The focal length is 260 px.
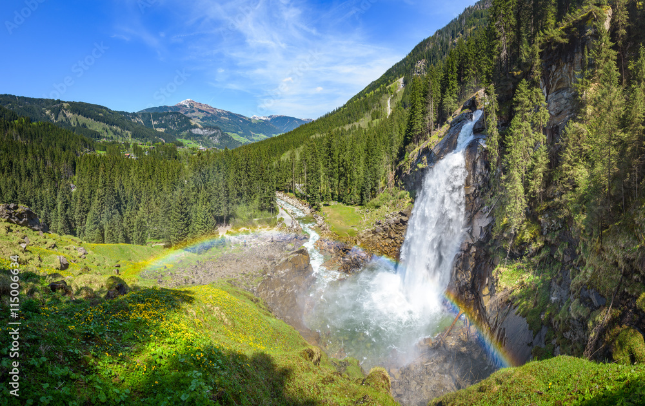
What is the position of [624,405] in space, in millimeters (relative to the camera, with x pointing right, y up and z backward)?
(8637, -5792, -7488)

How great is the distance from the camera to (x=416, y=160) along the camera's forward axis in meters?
49.1

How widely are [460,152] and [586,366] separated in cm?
2744

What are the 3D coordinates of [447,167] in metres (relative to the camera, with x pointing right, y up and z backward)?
(16.25, 4.55, -33.88)

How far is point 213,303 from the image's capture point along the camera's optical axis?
57.6 ft

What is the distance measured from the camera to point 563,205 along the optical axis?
19.0 m

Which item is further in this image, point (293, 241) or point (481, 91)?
point (293, 241)

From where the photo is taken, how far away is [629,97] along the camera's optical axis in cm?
1585

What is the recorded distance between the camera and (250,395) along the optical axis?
1013 cm

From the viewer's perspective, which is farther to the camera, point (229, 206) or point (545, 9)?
point (229, 206)

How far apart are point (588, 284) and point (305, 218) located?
52.8 meters

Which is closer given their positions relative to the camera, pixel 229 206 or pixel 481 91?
pixel 481 91

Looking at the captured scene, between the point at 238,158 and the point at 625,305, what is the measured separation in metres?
74.7

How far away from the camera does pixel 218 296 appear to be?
19875 millimetres

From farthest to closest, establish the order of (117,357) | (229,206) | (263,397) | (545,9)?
(229,206), (545,9), (263,397), (117,357)

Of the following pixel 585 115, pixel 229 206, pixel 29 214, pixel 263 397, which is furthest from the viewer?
pixel 229 206

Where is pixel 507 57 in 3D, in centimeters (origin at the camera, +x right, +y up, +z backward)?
(2233, 1752, -3148)

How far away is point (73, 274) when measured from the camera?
18.6m

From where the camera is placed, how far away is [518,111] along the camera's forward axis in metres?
25.0

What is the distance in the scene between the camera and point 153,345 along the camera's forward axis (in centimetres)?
984

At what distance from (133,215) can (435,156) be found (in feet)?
217

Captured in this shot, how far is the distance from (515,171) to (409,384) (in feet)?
64.6

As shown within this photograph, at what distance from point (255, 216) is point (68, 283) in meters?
46.0
